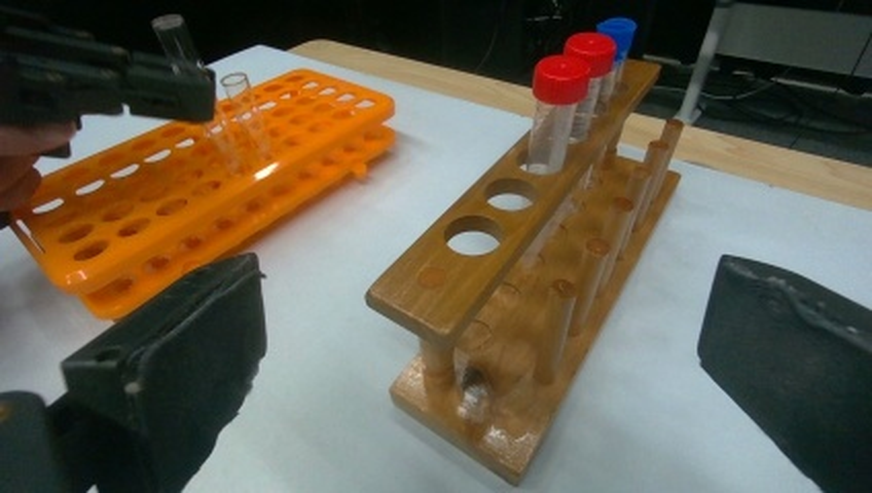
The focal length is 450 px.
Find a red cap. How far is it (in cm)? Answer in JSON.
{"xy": [591, 46], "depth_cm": 18.5}
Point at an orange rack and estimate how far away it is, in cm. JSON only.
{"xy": [140, 212], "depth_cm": 25.8}
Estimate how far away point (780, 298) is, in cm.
6.9
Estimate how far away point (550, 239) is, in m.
0.268
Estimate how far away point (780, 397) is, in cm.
7.1
